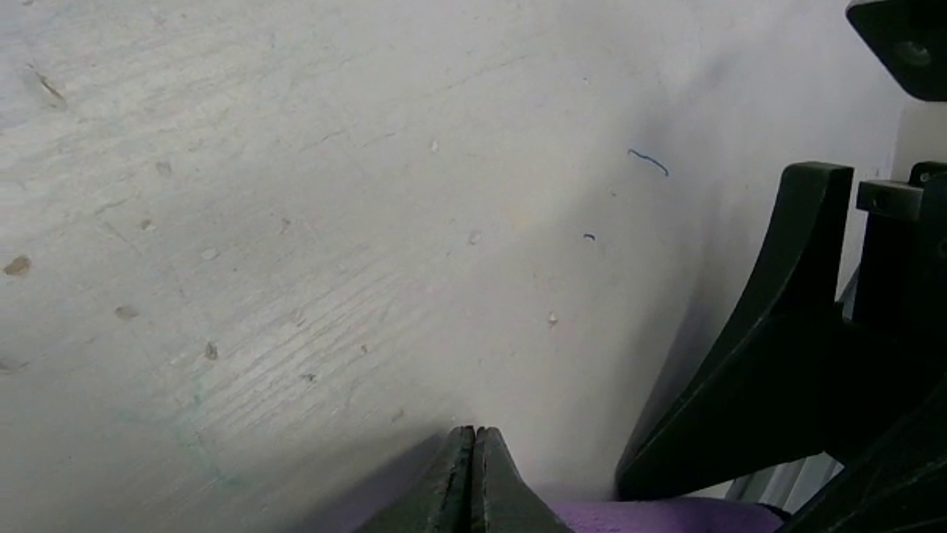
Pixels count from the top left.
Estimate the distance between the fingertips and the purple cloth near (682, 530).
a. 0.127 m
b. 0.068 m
b.

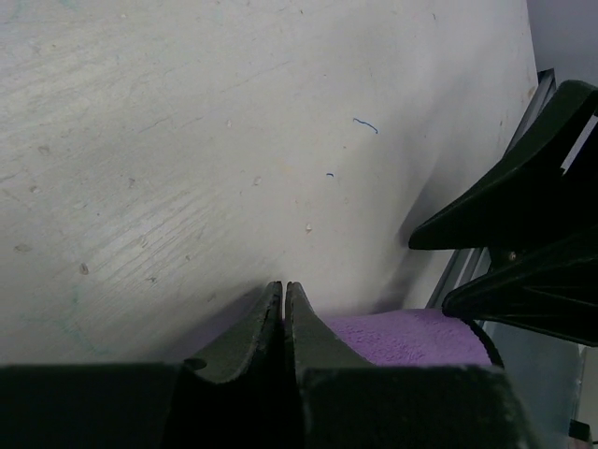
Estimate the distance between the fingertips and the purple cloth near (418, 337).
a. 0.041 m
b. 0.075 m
b.

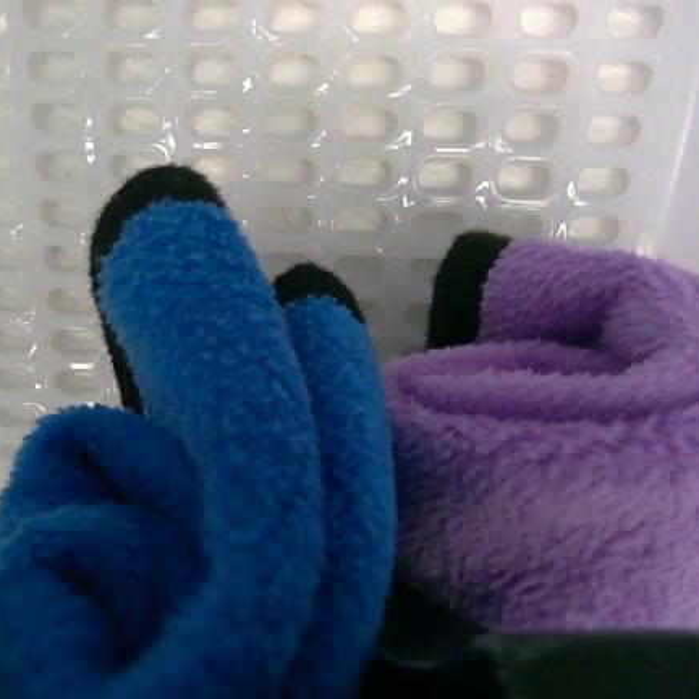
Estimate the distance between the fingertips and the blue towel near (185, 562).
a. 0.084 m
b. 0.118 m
a.

